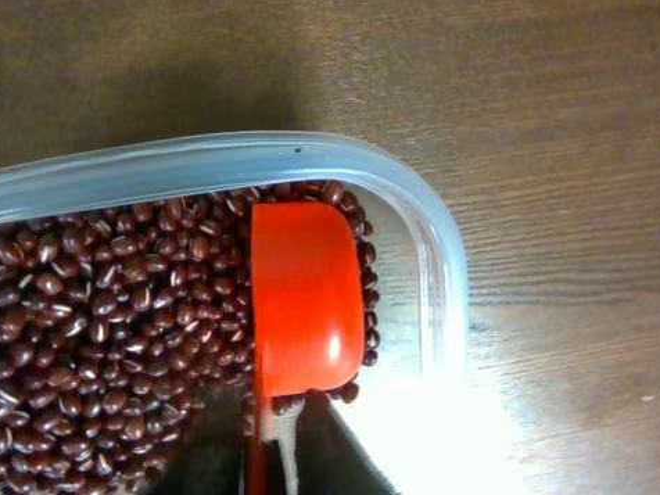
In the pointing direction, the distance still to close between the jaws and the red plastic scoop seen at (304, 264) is four centimetres.
